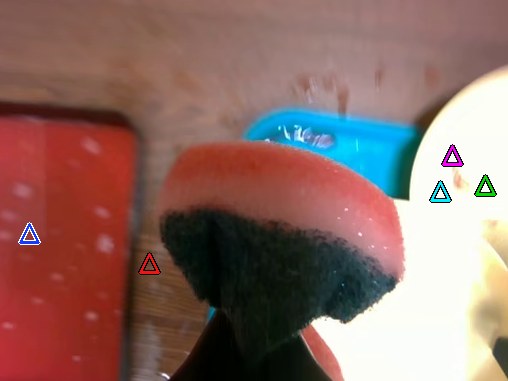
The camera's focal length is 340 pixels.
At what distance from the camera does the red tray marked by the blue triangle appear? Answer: 30.3 centimetres
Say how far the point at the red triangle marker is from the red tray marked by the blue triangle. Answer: 11.1 centimetres
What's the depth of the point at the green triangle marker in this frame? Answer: 29.6 centimetres
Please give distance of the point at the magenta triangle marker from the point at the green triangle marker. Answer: 4.2 centimetres
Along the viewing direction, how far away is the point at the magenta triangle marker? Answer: 29.0 centimetres
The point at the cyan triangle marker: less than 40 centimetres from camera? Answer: yes
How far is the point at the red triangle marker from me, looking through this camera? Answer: 30.7 centimetres
